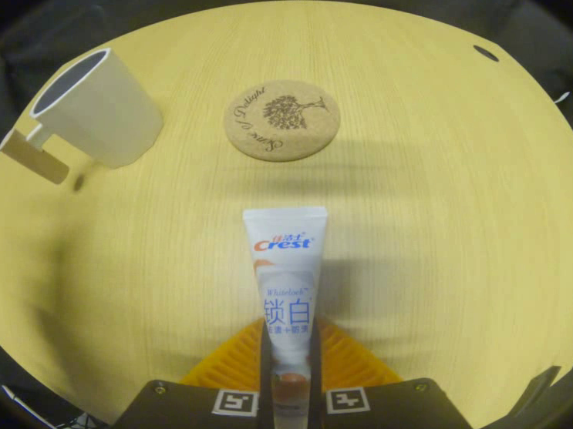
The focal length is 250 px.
Input: is the table at x=451, y=212 closer than 7 centimetres to the camera
Return a boolean.
Output: False
Input: I need the actual distance from the cup at x=103, y=108 to the table at x=451, y=212, not the on-screen one. Use cm. Round it. Write numbers in words.
Output: Twenty-six centimetres.
Input: Estimate depth: the cup at x=103, y=108. Use cm. Round it. Write numbers in words.
Output: Twelve centimetres.
Input: The white toothpaste tube at x=286, y=266 — depth in cm? Round it. Write numbers in words.
Output: Twelve centimetres.
Input: How far is the round cork coaster at x=282, y=120 from me, looking through this camera in cm? Round it. Write numbers in words.
Output: Eighteen centimetres.
Input: I want to know how far pixel x=453, y=371 is from the camera. Use cm. Round it. Write numbers in words.
Output: Twelve centimetres.
Input: between pixel x=265, y=80 and pixel x=454, y=287 which is further from camera
Output: Pixel x=265, y=80.
Input: Between pixel x=271, y=234 and pixel x=376, y=216, which is nearer the lens?
Output: Pixel x=271, y=234.
